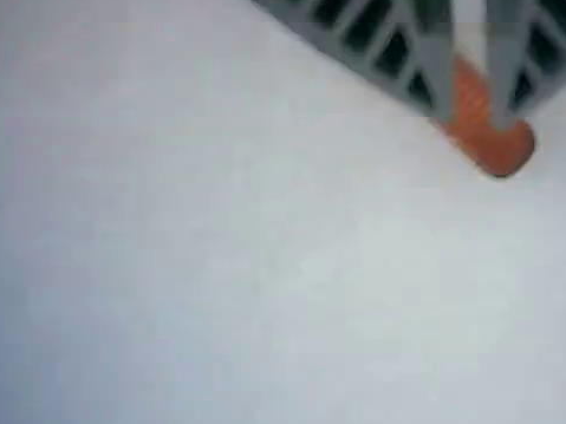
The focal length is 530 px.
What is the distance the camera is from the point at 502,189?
6.94 inches

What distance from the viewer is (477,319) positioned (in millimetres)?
161

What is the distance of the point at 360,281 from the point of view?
0.549 ft

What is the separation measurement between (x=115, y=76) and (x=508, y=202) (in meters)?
0.146

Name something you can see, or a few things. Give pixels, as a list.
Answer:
- bolt (490,142)

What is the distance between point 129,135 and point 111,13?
0.177ft

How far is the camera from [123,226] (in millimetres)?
179

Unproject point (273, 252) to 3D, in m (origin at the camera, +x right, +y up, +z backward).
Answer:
(-0.003, -0.013, -0.173)

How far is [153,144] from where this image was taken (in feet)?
0.623

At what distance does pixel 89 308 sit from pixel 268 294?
0.184 feet

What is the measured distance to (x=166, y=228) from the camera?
7.00 inches

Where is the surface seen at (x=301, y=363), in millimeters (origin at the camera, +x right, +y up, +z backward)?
(6, -46, -159)

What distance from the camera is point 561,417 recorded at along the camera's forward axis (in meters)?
0.149

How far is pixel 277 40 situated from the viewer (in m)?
0.204

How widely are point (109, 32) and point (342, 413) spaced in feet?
0.528
